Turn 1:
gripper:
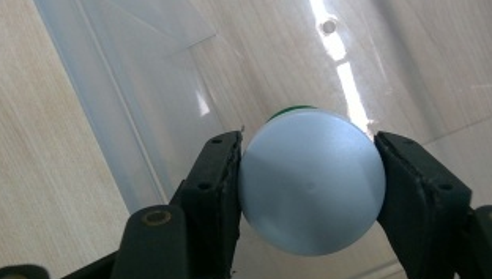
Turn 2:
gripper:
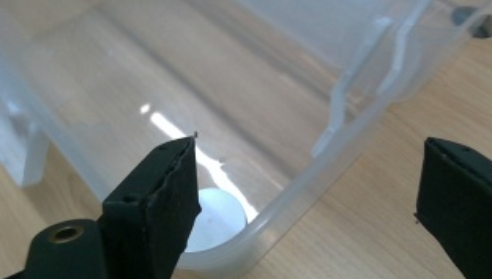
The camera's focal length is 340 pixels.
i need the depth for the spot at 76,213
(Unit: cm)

26.0 cm

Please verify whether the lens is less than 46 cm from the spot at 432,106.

Yes

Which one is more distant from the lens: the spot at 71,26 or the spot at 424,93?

The spot at 71,26

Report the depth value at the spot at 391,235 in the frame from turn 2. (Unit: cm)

23.5 cm

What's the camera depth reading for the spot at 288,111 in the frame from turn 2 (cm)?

29.5 cm

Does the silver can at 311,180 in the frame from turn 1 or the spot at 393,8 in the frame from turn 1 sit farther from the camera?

The spot at 393,8 in the frame from turn 1

